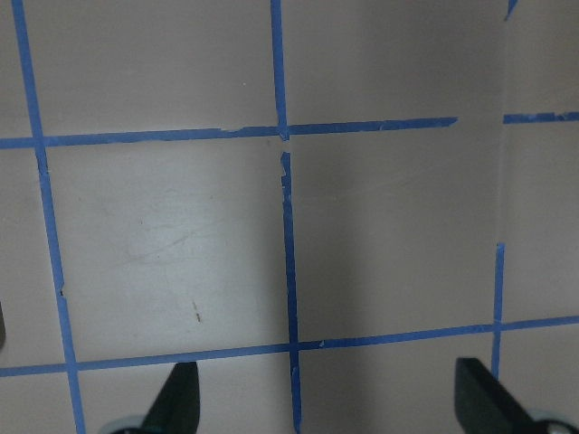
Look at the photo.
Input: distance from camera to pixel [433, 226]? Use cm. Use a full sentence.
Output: The estimated depth of pixel [433, 226] from the camera is 46.6 cm.
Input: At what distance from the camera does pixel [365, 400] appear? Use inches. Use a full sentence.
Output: The camera is separated from pixel [365, 400] by 19.6 in.
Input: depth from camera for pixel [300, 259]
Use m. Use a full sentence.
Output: Pixel [300, 259] is at a depth of 0.458 m.
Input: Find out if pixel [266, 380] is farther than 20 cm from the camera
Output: Yes
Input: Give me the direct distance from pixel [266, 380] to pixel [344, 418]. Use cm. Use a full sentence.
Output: A straight line from pixel [266, 380] to pixel [344, 418] would be 10.7 cm long.
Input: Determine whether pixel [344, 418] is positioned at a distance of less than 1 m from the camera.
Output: Yes
